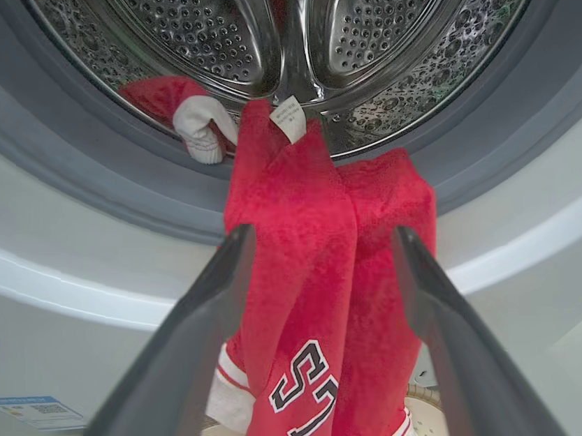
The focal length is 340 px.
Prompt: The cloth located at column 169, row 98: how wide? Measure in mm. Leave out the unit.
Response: 31

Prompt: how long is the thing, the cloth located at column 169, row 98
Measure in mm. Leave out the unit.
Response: 67

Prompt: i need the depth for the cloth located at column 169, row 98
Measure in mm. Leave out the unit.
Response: 217

